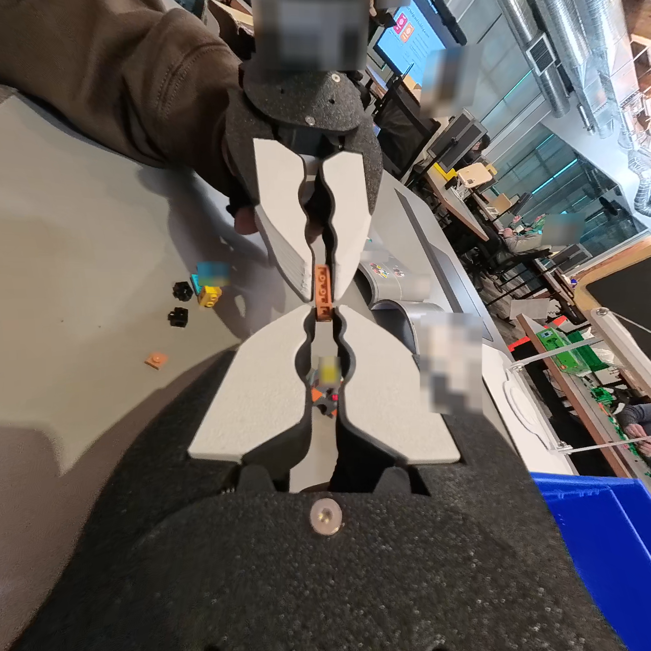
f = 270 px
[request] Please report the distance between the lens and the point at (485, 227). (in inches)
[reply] approximately 142in
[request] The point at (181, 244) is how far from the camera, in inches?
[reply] approximately 8in
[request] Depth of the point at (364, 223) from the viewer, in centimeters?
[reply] approximately 16cm
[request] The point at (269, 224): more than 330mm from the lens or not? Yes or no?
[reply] no
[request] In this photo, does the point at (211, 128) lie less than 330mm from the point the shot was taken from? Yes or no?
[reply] yes
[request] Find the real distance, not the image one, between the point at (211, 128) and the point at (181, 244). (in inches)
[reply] approximately 4in
